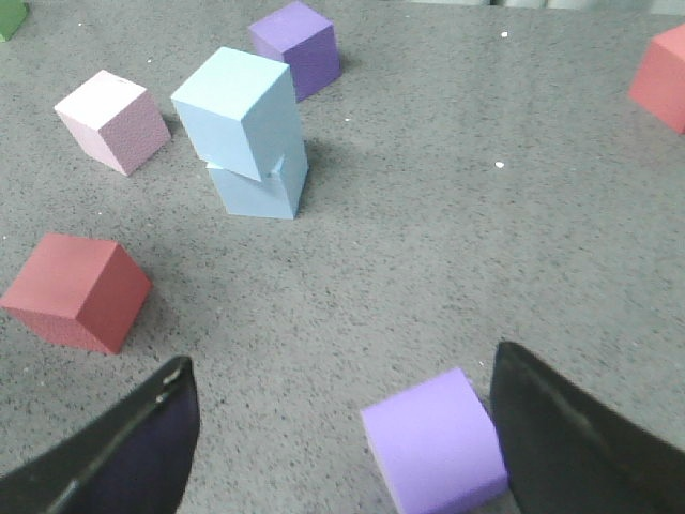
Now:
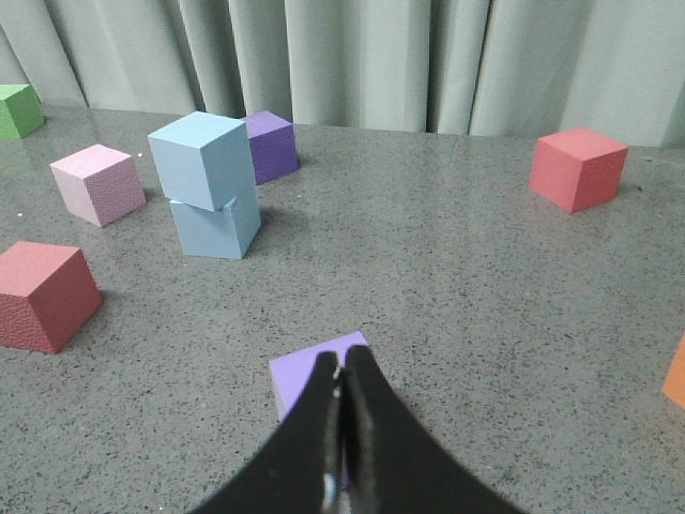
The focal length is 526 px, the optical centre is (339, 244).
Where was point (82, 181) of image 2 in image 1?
[97, 132]
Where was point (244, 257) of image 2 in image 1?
[296, 216]
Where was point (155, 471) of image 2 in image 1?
[248, 501]
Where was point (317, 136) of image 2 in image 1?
[357, 19]
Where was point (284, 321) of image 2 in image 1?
[354, 307]
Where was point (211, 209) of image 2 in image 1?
[257, 178]
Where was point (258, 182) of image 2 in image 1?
[297, 101]
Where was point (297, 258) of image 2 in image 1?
[356, 216]
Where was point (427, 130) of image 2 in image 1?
[493, 2]
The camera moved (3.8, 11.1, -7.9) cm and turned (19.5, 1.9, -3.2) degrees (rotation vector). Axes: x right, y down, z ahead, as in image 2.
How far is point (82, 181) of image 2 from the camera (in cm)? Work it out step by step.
Same point in image 1: (97, 132)
Lens distortion: small
Corrected for the turn = (97, 132) rotated by (-19.5, -1.9, 3.2) degrees = (82, 299)
Shift in y = 299 - 181 = 118 px
Pixels from centre = 299 - 244 = 55 px
Depth = (focal length * move down - pixels from centre * move ahead) / shift = (526 * 11.1 - 55 * (-7.9)) / 118 = (5838.6 - (-434.5)) / 118 = 6273.1 / 118 = 53.2 cm
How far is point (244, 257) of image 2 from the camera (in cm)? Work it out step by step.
Same point in image 1: (296, 216)
Lens distortion: small
Corrected for the turn = (296, 216) rotated by (-19.5, -1.9, 3.2) degrees = (273, 396)
Shift in y = 396 - 257 = 139 px
Pixels from centre = 396 - 244 = 152 px
Depth = (focal length * move down - pixels from centre * move ahead) / shift = (526 * 11.1 - 152 * (-7.9)) / 139 = (5838.6 - (-1200.8)) / 139 = 7039.4 / 139 = 50.6 cm
